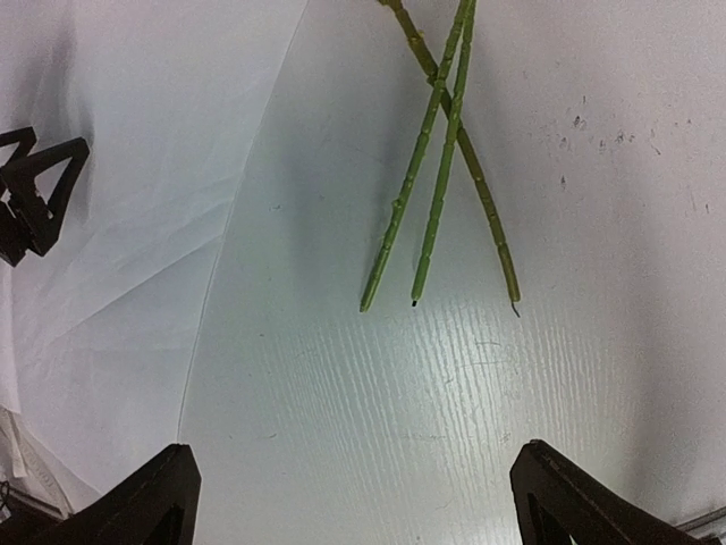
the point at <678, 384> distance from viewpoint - 0.175 m
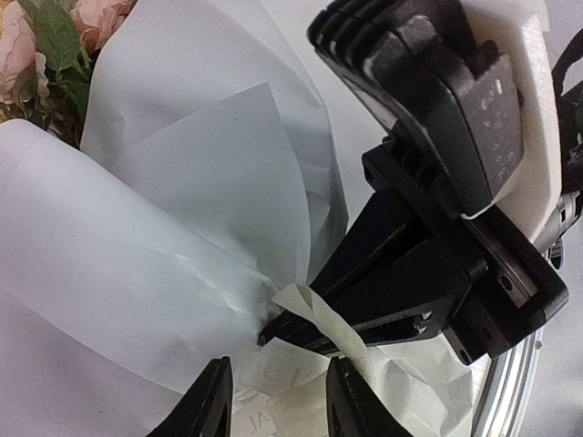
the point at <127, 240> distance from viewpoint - 0.108 m
